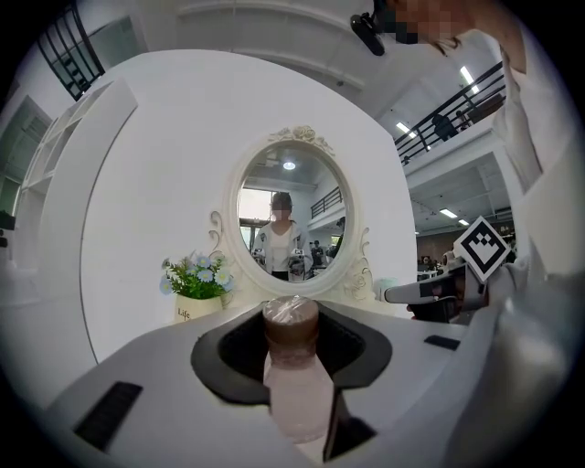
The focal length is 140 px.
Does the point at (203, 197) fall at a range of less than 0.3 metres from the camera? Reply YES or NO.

NO

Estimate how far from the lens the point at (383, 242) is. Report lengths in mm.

592 millimetres

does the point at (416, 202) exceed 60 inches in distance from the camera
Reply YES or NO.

YES

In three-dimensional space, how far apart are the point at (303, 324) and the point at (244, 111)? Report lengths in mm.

791 millimetres

